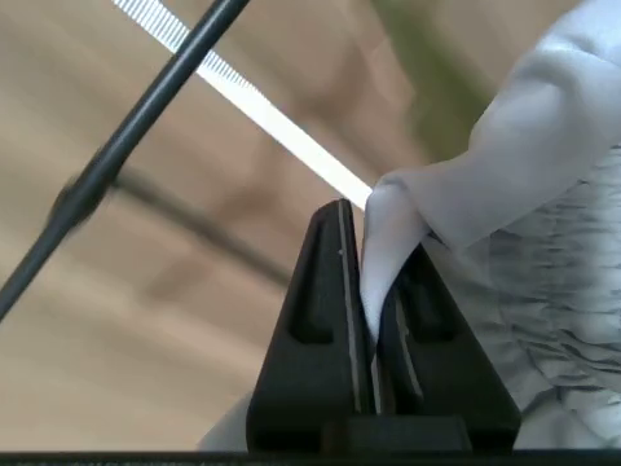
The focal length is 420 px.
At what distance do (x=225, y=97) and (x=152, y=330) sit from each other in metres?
0.399

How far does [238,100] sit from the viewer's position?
1.878 feet

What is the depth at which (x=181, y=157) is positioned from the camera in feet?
1.915

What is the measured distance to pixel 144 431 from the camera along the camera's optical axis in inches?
31.72

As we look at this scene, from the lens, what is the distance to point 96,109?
523mm

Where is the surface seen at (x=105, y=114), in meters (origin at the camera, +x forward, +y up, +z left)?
(0.530, 0.148, 0.254)

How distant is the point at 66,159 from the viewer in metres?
0.537

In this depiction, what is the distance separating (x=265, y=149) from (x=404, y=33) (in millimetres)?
262

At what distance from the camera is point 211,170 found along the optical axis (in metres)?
0.605

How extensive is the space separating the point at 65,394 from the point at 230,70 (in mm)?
589

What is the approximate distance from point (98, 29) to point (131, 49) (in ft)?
0.123

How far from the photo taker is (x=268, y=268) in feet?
2.388

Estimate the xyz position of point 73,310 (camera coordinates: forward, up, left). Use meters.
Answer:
(0.641, -0.115, 0.355)

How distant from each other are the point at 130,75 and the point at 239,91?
0.443 feet

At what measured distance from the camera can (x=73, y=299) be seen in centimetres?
63.3

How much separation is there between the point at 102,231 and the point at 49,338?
204 mm

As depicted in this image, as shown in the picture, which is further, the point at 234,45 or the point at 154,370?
the point at 154,370

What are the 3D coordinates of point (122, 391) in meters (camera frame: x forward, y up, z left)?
(0.744, -0.277, 0.328)

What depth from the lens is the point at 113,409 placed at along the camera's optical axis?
757 millimetres
